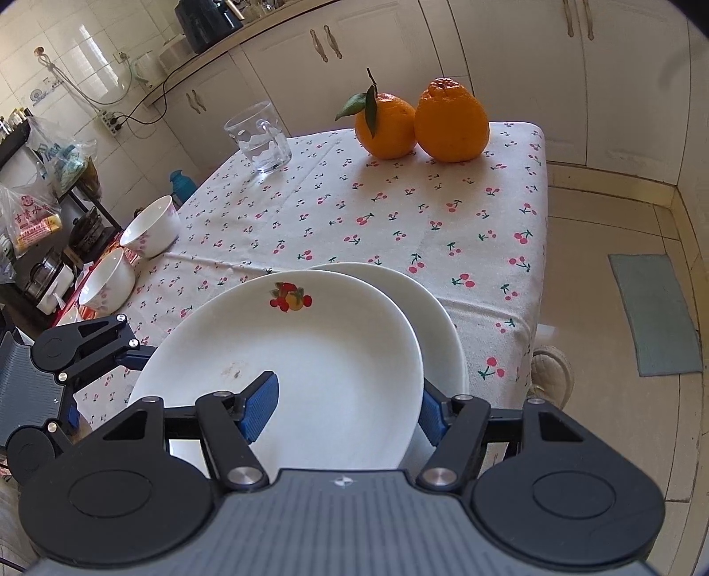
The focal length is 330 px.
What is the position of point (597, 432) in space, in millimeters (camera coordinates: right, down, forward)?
(552, 280, 521)

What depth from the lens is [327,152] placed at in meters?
0.438

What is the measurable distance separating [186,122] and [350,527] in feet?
6.632

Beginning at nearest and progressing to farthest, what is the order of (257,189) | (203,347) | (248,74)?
(203,347) < (257,189) < (248,74)

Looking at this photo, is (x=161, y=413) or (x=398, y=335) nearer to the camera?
(x=161, y=413)

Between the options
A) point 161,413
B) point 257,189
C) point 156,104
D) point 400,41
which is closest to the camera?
point 161,413

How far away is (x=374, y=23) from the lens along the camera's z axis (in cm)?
76.5

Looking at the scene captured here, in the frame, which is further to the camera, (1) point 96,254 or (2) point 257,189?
(1) point 96,254

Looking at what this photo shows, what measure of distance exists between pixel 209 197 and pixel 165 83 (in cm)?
141.7

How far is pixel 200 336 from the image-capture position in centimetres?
19.4

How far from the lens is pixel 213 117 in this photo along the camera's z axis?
1415mm

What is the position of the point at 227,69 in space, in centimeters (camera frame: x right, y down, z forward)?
(-51.5, -103.7, 112.0)

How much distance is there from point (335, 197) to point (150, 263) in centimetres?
30.9

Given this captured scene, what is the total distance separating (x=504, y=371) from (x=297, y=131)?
4.697 feet

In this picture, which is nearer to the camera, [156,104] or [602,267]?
[602,267]

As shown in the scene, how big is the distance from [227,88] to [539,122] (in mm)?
1306

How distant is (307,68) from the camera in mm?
1012

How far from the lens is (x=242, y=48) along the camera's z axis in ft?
3.281

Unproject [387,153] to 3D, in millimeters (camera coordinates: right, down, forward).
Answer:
(51, -174, 351)

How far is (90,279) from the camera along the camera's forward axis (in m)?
0.417

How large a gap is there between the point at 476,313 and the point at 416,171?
197 millimetres

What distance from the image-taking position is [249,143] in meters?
0.426

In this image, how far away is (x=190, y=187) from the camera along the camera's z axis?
1.609 meters
